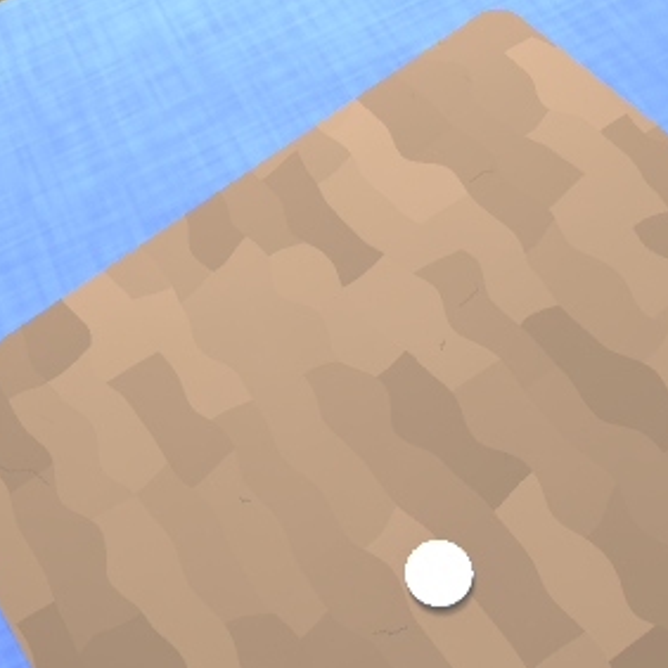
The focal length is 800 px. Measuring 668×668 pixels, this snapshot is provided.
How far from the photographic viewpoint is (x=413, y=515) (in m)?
0.241

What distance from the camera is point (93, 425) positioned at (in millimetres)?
272

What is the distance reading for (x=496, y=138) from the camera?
30.6cm

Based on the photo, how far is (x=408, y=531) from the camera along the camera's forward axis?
23.9cm

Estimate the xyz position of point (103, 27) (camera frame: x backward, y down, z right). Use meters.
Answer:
(-0.368, -0.130, -0.100)

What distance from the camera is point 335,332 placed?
0.276 metres

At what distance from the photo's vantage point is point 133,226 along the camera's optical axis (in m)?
0.313

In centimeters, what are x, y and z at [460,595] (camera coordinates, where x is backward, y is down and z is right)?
(-22.5, 7.7, 3.7)

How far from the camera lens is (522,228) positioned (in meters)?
0.286

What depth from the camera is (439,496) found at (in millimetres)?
243

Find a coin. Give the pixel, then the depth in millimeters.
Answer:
[439,574], 229 millimeters
